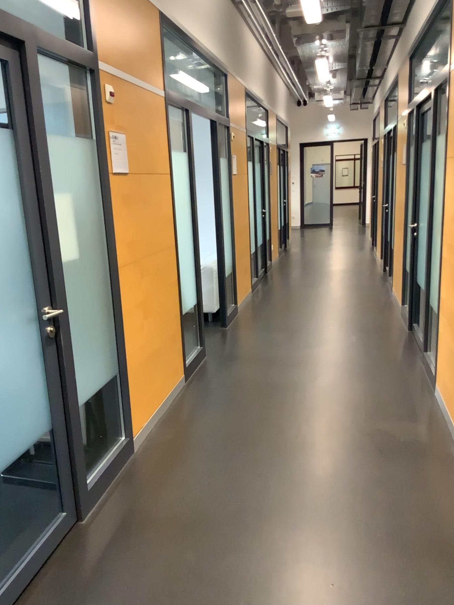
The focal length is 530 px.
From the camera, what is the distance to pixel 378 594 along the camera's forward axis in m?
1.97

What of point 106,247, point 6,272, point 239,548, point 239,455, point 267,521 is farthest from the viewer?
point 239,455

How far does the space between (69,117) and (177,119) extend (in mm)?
1491

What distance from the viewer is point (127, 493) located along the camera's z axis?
2664mm

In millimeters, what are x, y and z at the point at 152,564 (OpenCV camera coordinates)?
(-304, 1061, 2158)

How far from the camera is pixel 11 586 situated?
201 cm

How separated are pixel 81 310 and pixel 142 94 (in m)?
1.48

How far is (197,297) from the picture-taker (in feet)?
15.0

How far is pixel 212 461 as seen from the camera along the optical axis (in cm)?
295

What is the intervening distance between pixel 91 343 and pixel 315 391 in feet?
5.92

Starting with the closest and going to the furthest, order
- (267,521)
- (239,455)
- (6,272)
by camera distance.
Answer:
(6,272), (267,521), (239,455)

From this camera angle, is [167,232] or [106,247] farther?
[167,232]

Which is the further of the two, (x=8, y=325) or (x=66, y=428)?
(x=66, y=428)

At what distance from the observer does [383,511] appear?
7.99ft

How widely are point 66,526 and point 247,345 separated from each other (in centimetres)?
271

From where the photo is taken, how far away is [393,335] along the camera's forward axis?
4919 millimetres

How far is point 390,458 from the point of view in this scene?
2.87 m

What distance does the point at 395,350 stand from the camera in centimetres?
453

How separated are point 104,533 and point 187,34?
3.67 meters

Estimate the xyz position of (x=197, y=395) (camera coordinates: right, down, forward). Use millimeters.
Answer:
(-215, 676, 3852)

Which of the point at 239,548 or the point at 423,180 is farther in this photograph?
the point at 423,180

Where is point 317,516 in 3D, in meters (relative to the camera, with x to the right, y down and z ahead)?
(0.41, 0.97, 2.42)

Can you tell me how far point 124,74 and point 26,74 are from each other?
3.28ft
